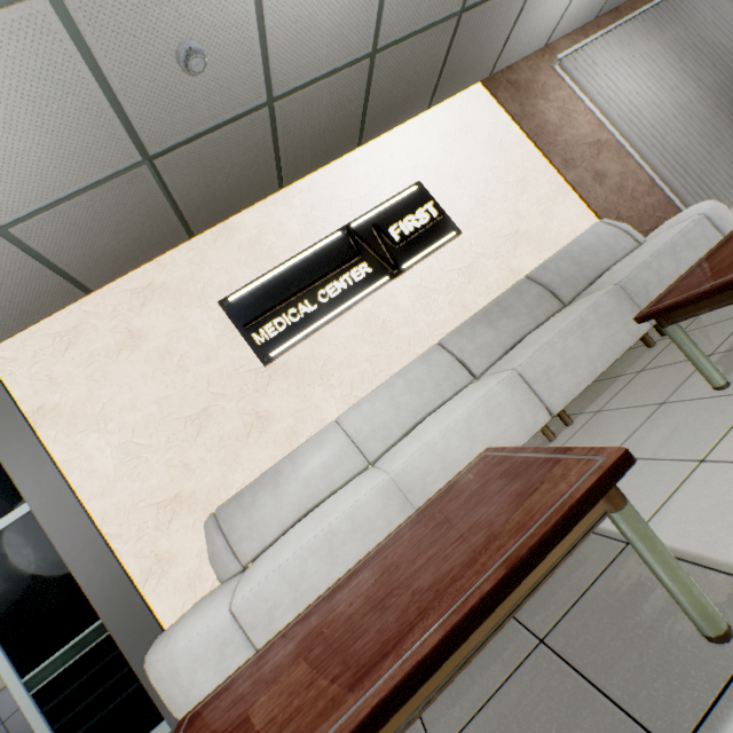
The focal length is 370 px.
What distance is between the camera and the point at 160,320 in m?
3.31

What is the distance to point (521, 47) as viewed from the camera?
4355mm

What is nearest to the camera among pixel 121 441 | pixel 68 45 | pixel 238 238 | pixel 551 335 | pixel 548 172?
pixel 68 45

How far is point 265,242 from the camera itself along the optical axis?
3.61 m

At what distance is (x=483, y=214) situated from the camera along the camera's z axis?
4.04m

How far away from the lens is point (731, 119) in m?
4.73

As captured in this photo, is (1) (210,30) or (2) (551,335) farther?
(2) (551,335)

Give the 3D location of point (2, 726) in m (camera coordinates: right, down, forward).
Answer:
(-4.52, 4.48, 4.56)

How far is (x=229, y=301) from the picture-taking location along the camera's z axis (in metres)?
3.38

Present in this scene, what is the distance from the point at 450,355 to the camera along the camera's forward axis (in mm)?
3373

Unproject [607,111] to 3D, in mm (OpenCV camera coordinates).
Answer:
(2945, -3113, 4477)

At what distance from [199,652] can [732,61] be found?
874cm

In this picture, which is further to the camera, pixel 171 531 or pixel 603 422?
pixel 171 531

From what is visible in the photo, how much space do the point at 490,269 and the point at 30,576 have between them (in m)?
4.85

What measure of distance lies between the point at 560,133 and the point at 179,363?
5.04 m

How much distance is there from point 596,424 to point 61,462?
4057 mm

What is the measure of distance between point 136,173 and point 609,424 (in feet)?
11.8

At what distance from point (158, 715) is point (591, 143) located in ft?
23.2

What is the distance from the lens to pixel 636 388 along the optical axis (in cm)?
253

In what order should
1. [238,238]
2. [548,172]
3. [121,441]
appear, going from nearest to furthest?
[121,441]
[238,238]
[548,172]

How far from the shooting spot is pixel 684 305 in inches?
67.7

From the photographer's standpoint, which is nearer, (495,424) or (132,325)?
(495,424)

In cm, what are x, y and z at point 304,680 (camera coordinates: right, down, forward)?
(-17, 87, 101)
